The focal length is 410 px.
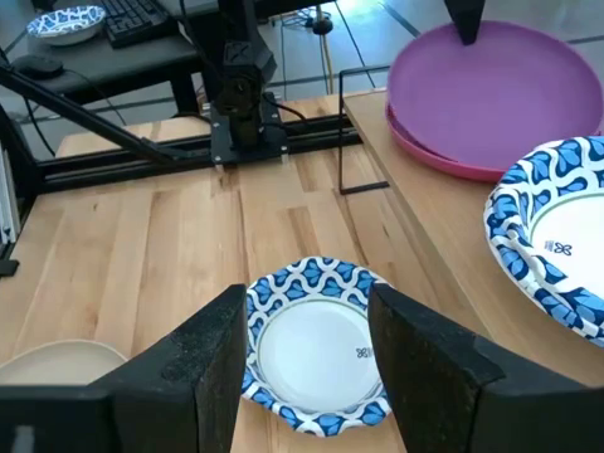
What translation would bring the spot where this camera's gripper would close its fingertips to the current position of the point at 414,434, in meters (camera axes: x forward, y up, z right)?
(-0.027, -0.022, 0.019)

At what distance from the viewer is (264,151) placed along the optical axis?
2.149ft

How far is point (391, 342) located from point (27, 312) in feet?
1.743

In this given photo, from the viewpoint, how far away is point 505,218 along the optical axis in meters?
0.275

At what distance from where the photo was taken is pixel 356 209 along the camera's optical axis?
58.4 cm

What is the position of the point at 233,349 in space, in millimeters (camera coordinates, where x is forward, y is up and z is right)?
(82, -25, -14)

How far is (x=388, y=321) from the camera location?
0.092 metres

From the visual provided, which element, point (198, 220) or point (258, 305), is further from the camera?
point (198, 220)

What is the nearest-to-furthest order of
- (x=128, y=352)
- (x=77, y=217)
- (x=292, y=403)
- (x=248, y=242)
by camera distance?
(x=292, y=403) → (x=128, y=352) → (x=248, y=242) → (x=77, y=217)

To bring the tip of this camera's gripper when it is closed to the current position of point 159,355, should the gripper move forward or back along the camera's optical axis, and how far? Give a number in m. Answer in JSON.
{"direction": "back", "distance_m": 0.045}

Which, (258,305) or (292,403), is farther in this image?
(258,305)

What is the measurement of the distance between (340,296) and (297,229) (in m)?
0.132

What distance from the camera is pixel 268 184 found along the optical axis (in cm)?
63.5

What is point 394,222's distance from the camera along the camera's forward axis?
0.562m

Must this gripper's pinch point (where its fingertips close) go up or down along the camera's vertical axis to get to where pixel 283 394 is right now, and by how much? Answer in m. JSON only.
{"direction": "down", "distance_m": 0.142}

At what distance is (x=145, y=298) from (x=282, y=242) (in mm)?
187

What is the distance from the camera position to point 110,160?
0.676 metres

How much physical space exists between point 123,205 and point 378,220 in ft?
1.253

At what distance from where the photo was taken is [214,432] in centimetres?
6.9

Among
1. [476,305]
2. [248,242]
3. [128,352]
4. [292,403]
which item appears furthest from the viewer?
[248,242]

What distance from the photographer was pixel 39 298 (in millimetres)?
491

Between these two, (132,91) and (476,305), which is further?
(132,91)

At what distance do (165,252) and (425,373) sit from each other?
508 mm

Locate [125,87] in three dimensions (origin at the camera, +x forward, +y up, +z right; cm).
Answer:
(85.1, 29.8, -37.9)

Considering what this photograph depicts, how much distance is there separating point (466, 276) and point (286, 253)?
263 millimetres

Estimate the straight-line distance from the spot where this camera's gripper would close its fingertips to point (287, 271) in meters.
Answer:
0.346

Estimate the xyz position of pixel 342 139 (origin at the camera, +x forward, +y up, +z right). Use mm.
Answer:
(688, 145, 67)
